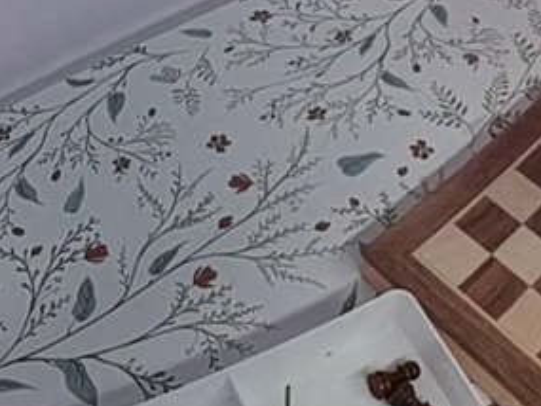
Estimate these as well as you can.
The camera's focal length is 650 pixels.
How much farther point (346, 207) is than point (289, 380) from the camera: 2.8 inches.
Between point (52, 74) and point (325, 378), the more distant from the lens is point (52, 74).
